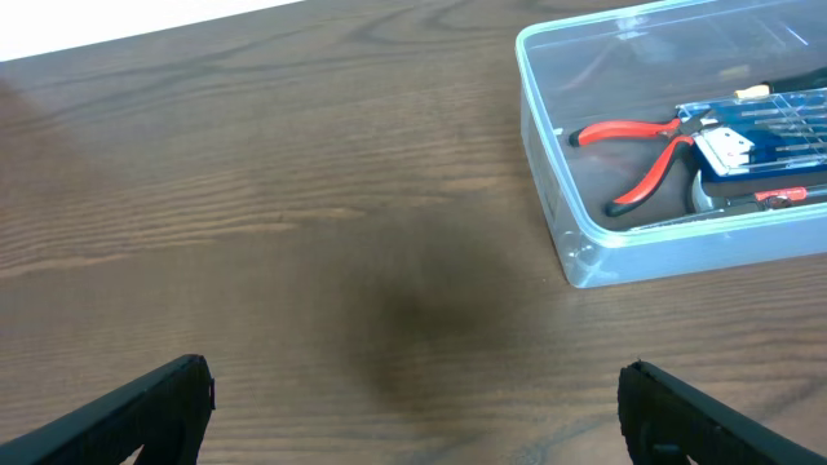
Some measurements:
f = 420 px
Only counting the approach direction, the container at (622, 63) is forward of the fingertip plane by 0.293 m.
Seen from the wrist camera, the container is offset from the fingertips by 0.166 m to the right.
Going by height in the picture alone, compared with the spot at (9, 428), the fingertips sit higher.
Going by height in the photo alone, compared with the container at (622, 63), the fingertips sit lower.
